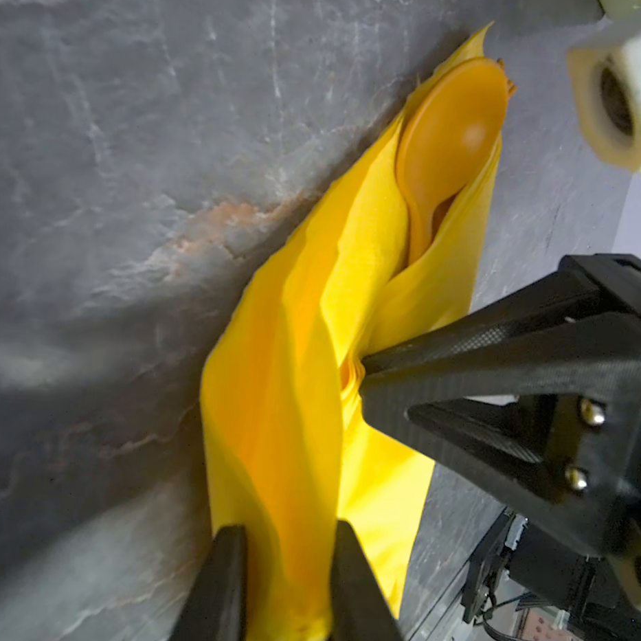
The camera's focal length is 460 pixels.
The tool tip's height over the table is 30 mm.
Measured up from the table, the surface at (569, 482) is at 67 mm.
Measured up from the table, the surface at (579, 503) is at 71 mm.
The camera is 79 mm above the table.
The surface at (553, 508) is 65 mm above the table.
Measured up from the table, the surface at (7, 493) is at 0 mm.
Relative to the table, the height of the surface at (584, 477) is 70 mm.
